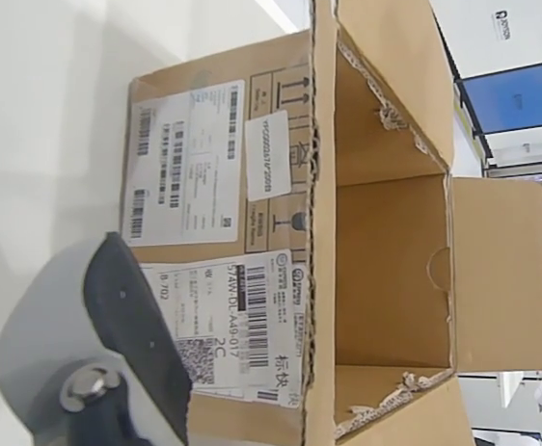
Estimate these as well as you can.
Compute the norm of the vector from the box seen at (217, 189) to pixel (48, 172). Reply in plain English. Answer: The distance separating the box seen at (217, 189) and pixel (48, 172) is roughly 10 centimetres.
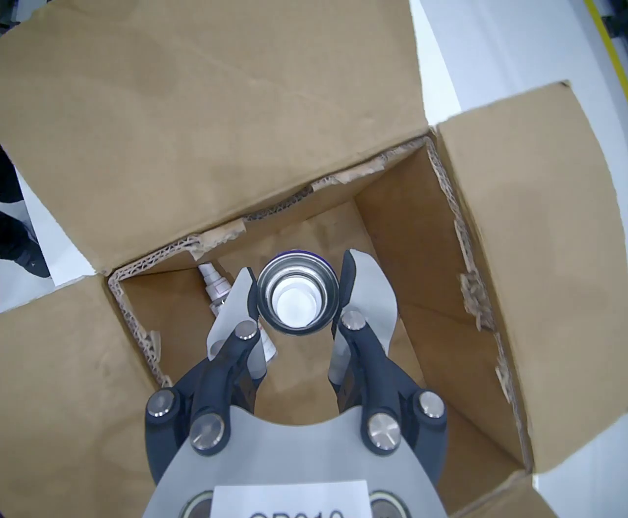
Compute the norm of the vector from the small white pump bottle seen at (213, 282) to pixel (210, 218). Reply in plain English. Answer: The distance separating the small white pump bottle seen at (213, 282) and pixel (210, 218) is roughly 14 centimetres.
